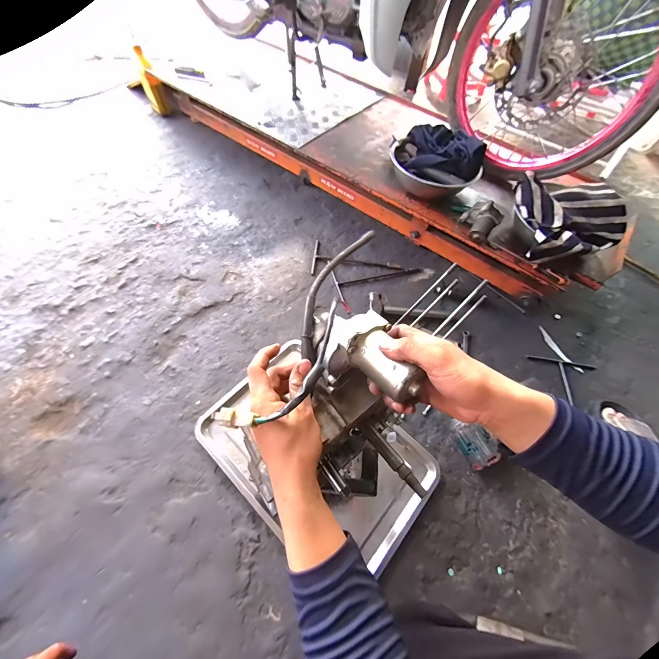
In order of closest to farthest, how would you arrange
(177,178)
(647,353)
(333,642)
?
(333,642)
(647,353)
(177,178)

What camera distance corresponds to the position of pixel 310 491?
0.884ft

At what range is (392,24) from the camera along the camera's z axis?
751 millimetres

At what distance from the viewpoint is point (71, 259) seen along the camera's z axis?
0.90 metres

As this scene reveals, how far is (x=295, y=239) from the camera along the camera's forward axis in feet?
3.29

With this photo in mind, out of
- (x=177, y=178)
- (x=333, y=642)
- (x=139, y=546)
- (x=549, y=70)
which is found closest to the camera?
(x=333, y=642)

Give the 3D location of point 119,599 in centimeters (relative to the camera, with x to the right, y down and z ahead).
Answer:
(-39.2, 50.5, 53.2)

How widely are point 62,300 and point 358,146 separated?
106.7cm

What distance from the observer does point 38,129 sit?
1.27 m

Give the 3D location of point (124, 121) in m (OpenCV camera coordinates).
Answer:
(-0.954, -0.968, 1.323)

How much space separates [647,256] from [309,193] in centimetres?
133.3

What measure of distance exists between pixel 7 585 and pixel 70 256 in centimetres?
83.3

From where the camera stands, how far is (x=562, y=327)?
0.88 meters

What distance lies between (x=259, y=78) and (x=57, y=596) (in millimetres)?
1712

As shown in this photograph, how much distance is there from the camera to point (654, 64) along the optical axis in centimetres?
61.9

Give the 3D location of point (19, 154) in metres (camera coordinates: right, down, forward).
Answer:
(-1.282, -0.726, 1.178)

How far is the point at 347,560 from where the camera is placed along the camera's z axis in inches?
10.68

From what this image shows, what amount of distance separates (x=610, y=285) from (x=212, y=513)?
1.39 m

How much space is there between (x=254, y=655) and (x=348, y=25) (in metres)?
1.52

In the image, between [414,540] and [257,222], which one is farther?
[257,222]

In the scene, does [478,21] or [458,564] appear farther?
[478,21]

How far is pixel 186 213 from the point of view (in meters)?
1.03

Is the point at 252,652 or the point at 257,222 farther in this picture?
the point at 257,222
